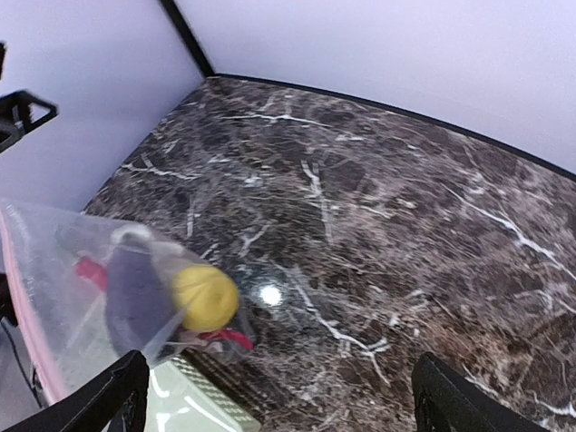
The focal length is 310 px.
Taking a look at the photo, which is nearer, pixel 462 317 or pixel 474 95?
pixel 462 317

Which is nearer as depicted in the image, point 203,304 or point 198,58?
point 203,304

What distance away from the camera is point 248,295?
0.417 metres

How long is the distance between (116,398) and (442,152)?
497mm

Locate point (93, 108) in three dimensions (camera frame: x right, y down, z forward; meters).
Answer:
(-0.478, -0.267, 0.634)

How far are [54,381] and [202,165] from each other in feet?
1.647

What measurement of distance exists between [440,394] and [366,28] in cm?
52.5

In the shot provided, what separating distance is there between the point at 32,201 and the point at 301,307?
2.269ft

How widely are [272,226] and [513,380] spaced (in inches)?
15.38

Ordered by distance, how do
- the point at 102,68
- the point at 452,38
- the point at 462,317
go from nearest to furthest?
1. the point at 462,317
2. the point at 452,38
3. the point at 102,68

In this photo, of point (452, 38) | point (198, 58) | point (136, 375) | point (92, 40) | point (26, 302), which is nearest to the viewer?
point (136, 375)

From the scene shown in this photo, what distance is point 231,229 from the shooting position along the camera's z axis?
1.596 feet

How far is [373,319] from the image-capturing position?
35.1 centimetres

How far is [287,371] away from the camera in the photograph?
0.346 metres

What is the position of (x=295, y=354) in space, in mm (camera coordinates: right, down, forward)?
(10, 169, 355)

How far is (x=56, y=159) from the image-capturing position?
60.4cm

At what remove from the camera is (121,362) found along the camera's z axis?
0.261 ft

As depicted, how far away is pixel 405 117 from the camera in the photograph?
50.4 cm

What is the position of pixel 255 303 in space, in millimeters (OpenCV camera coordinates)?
(-44, 118, 407)

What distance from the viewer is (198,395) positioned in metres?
0.349

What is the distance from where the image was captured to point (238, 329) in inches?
15.47

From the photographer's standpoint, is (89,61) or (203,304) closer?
(203,304)

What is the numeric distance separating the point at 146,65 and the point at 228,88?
0.770ft
